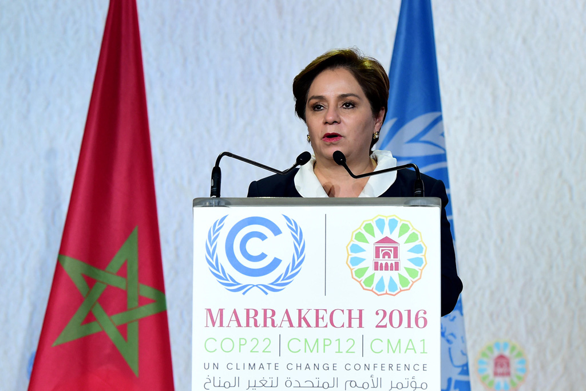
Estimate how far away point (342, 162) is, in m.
6.47
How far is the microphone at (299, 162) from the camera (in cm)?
647.6
